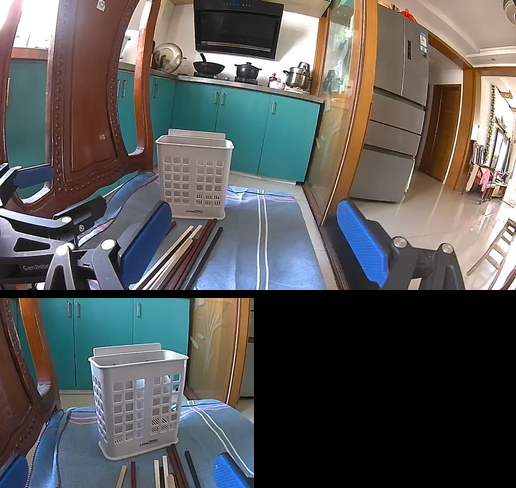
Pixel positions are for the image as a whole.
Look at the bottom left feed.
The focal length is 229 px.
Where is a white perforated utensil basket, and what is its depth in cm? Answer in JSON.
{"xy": [138, 405], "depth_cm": 34.5}
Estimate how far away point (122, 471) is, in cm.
33.3
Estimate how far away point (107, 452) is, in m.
0.365
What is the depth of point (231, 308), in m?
1.049
